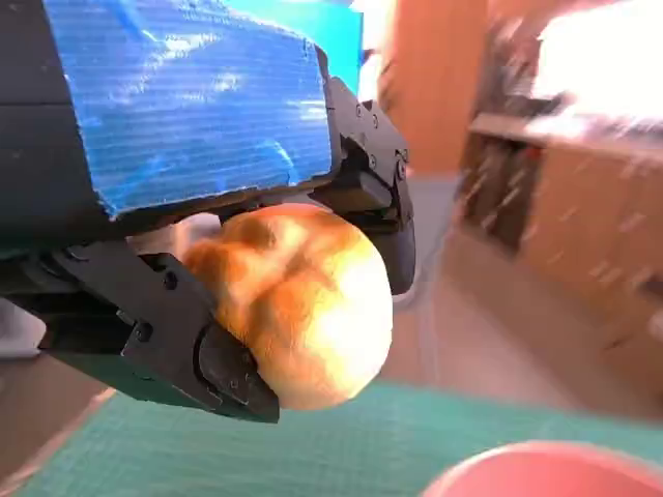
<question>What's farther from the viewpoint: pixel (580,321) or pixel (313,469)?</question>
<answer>pixel (580,321)</answer>
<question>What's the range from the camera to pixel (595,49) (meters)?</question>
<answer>2.23</answer>
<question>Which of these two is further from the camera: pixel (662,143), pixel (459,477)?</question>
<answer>pixel (662,143)</answer>
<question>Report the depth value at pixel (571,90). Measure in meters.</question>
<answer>2.34</answer>
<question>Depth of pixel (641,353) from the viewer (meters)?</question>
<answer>1.59</answer>
